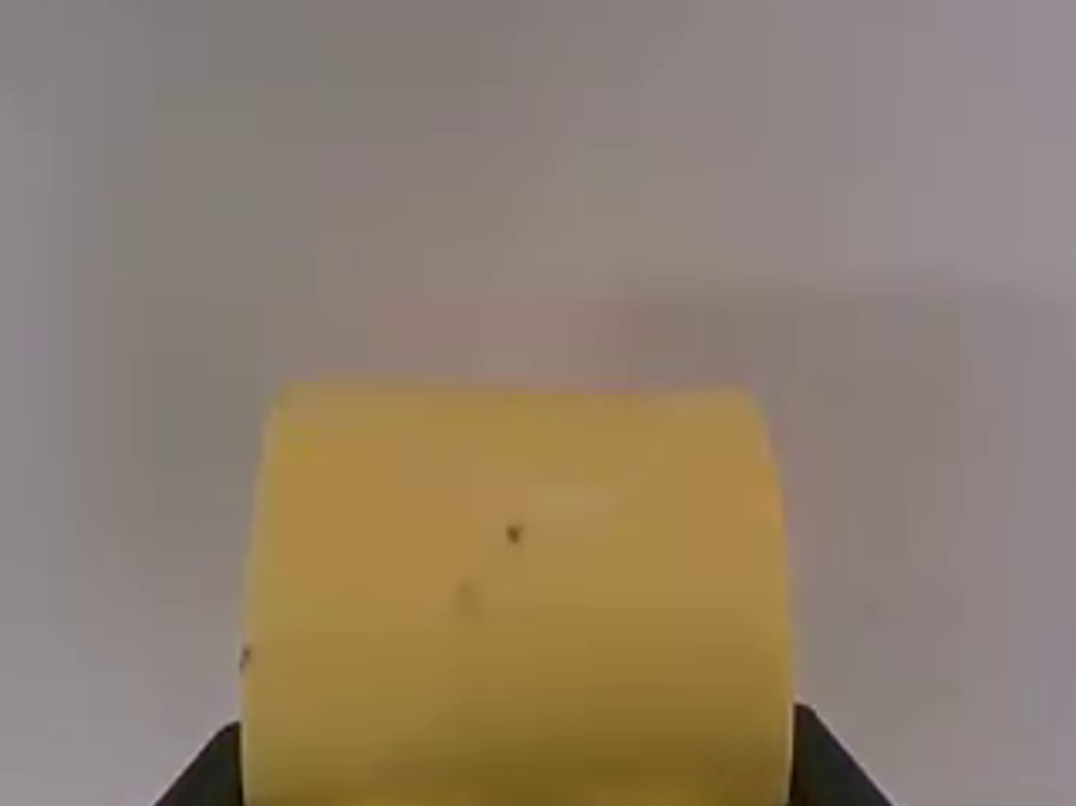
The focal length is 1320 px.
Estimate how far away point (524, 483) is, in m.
0.083
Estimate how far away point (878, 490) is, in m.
0.123
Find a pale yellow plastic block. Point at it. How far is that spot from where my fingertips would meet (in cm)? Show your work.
Where the fingertips would meet: pixel (514, 790), depth: about 9.5 cm
Pale yellow plastic block: pixel (521, 686), depth: about 7.7 cm
Forward = object depth - fingertip depth = 7.7 - 9.5 = -1.8 cm
Right of the fingertips: about 0.0 cm
Down from the fingertips: about -1.3 cm
Total distance = sqrt(forward^2 + right^2 + down^2) = sqrt((-1.8)^2 + 0.0^2 + (-1.3)^2) = 2.2 cm
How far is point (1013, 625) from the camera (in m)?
0.129
